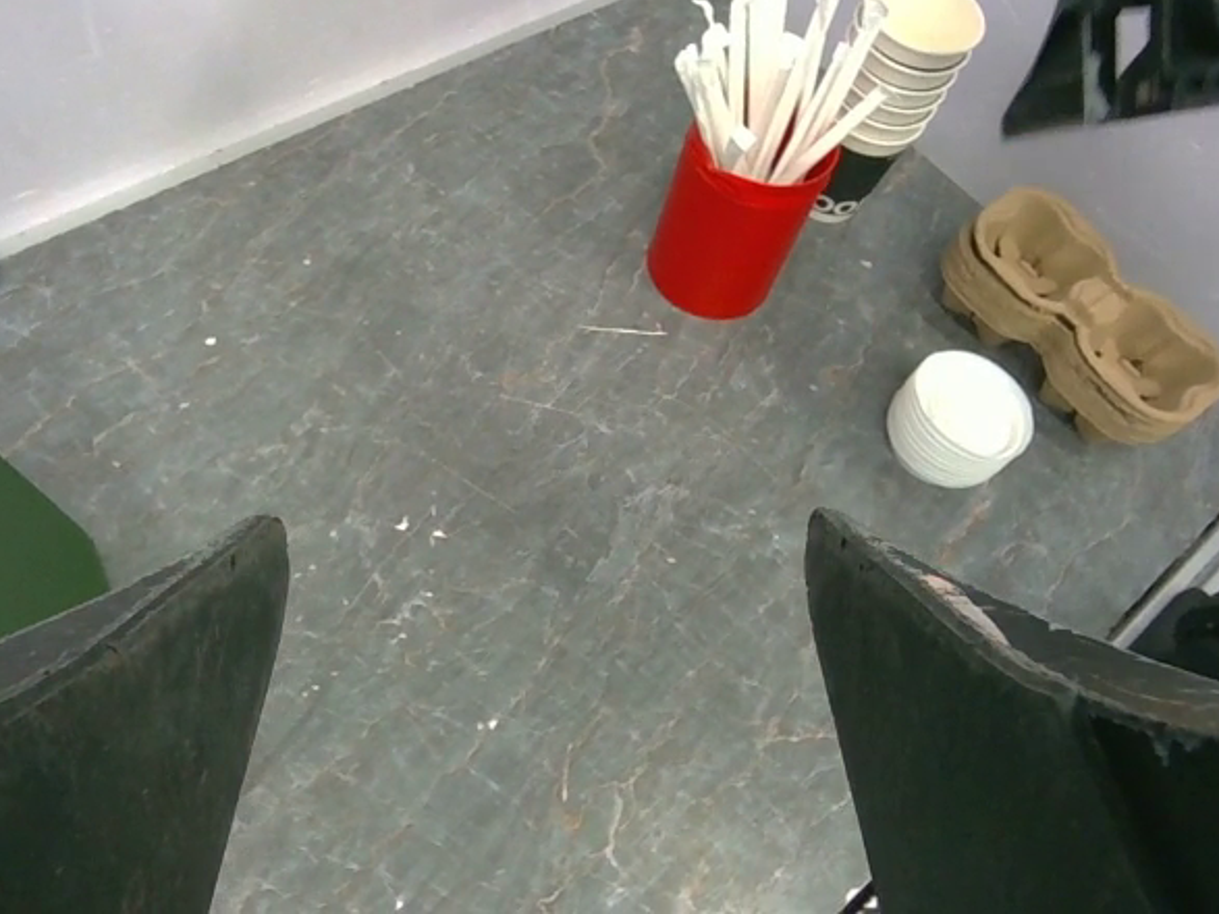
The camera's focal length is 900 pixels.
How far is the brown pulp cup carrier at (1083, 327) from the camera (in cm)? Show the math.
True span ≈ 20.7 cm
Opposite edges: (973, 222), (1185, 425)
Apparent span = sqrt((1185 - 973)^2 + (425 - 222)^2) = 294 px
Depth = focal length * true span / apparent span = 900 * 20.7 / 294 = 63.4 cm
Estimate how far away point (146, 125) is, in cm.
69.9
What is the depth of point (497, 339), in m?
0.687
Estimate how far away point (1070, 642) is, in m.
0.090
